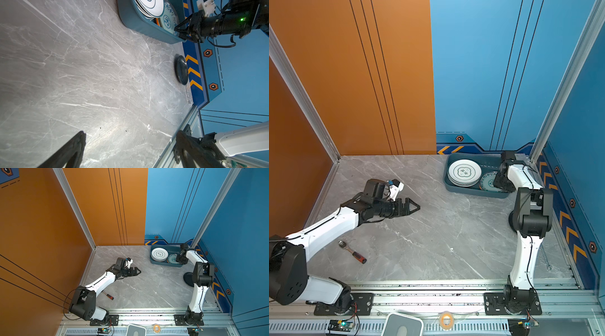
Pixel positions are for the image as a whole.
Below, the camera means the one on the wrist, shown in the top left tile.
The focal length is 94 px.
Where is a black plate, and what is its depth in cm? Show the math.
Position in the image: (182, 69)
Edge pixels: (180, 55), (182, 84)
Apparent size = sqrt((182 - 180)**2 + (84 - 55)**2) = 29 px
Real size ~ 14.8 cm
Distance = focal length * real size / apparent size = 94 * 14.8 / 29 = 48.0 cm
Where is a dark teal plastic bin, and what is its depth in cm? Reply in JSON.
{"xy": [135, 18], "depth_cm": 23.5}
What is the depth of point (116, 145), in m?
0.228
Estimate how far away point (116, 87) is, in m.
0.244
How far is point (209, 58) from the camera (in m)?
0.568
